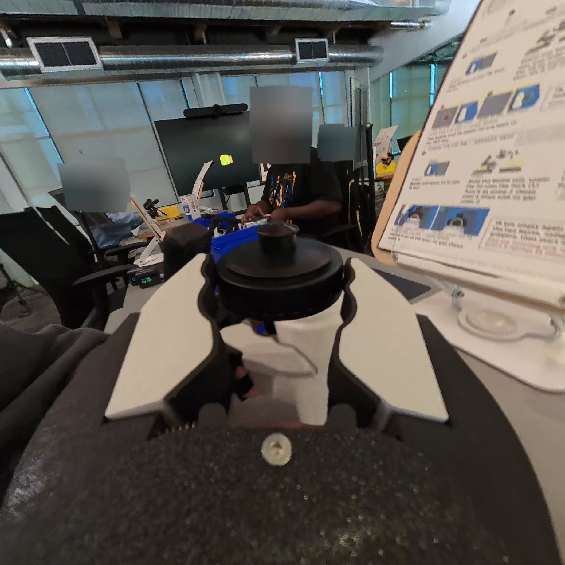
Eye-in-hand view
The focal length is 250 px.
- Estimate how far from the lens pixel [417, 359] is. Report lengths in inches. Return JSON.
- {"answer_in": 2.9}
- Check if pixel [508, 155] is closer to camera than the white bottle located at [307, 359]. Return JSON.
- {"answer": false}
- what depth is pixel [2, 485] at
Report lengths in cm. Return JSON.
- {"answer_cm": 29.9}
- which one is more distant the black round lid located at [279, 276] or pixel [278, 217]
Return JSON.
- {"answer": "pixel [278, 217]"}
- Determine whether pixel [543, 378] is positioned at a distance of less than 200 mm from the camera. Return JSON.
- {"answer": false}
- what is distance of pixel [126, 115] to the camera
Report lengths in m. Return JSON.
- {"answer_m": 4.110}
